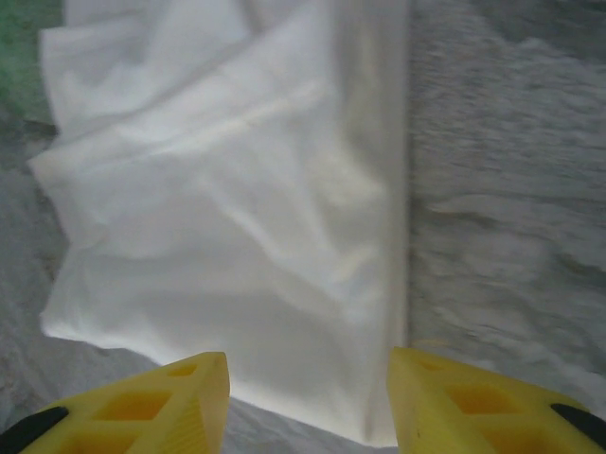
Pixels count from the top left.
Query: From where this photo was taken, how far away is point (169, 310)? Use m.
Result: Roughly 0.18m
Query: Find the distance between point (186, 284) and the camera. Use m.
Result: Roughly 0.18m
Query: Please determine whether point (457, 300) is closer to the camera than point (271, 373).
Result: Yes
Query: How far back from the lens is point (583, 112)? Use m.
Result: Roughly 0.10m
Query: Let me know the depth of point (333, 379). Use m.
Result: Roughly 0.14m
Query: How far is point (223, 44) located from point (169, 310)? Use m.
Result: Roughly 0.12m
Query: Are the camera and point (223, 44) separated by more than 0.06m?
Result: Yes
